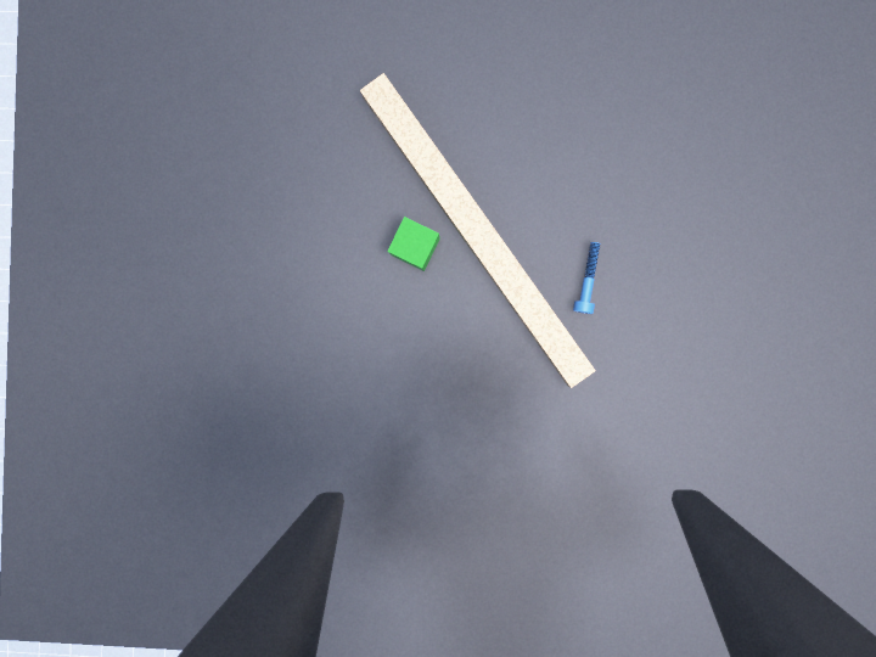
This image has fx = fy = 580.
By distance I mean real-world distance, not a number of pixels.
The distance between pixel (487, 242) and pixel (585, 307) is 5.5 cm.
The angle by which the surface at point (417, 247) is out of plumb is 90 degrees.
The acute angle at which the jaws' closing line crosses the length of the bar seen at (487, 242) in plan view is 56 degrees.
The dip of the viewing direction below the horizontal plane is 88 degrees.
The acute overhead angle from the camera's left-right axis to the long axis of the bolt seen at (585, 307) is 80 degrees.
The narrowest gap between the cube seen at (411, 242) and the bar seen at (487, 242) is 0.9 cm.
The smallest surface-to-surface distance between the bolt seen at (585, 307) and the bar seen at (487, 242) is 0.9 cm.
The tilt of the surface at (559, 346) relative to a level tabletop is 0 degrees.
